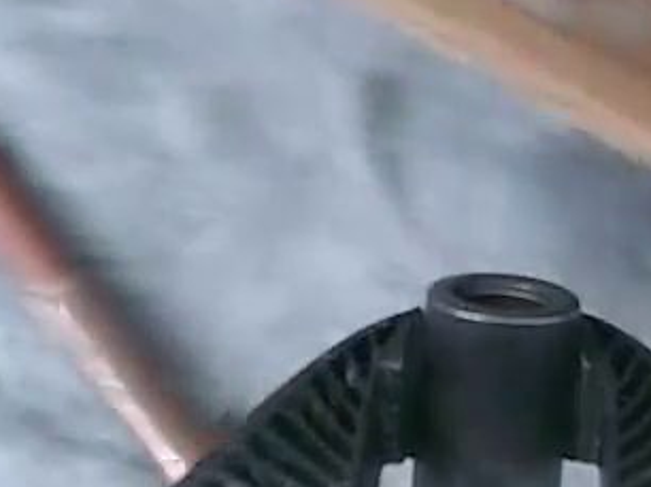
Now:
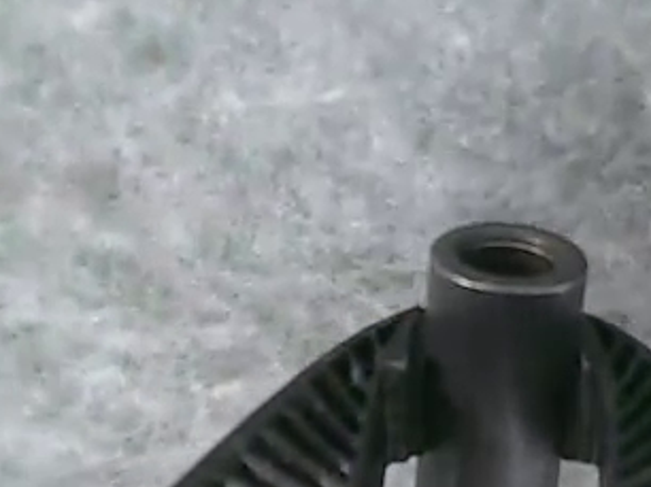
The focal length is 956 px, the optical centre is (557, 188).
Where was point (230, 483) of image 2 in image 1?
on the gripper
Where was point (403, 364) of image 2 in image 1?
on the gripper
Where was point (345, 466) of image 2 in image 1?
on the gripper
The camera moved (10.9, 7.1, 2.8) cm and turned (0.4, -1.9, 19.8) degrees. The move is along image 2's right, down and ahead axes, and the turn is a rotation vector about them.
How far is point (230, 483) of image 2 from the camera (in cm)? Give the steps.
In image 1: it moves with the camera, so can't triangulate
Depth by eye ~ 9.3 cm
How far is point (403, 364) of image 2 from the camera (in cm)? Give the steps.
In image 1: it moves with the camera, so can't triangulate
Depth by eye ~ 11.3 cm
